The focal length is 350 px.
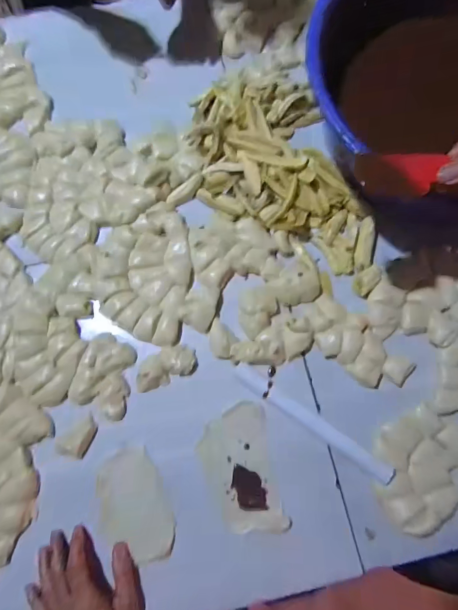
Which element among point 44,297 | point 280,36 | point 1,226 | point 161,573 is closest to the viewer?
point 161,573

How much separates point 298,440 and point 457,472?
0.672 ft

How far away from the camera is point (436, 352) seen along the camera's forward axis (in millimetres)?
487

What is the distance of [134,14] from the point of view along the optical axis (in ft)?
2.03

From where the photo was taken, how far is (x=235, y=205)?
0.52 metres

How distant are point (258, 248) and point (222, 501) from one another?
13.53 inches

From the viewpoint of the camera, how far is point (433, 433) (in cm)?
45.9

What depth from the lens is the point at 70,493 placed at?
0.45 meters

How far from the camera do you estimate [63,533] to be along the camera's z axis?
0.43 meters

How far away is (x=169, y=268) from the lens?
0.52 metres

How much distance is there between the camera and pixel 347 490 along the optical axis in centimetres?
44.8

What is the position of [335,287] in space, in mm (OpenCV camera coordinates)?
(156, -26, 511)

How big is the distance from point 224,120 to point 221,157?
0.05m

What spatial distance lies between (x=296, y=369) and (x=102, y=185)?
1.339ft

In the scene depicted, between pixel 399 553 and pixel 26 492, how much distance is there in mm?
470

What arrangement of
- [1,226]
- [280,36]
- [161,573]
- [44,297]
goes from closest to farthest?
[161,573] < [44,297] < [1,226] < [280,36]

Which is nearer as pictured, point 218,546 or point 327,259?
point 218,546

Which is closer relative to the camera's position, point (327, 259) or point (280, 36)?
point (327, 259)

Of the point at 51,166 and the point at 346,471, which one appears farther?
the point at 51,166

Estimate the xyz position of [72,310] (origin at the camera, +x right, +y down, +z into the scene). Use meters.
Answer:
(-0.225, 0.007, 0.499)

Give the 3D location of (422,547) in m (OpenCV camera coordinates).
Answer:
(0.232, 0.291, 0.418)

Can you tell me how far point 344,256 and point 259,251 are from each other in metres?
0.12

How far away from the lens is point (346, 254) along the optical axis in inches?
20.16
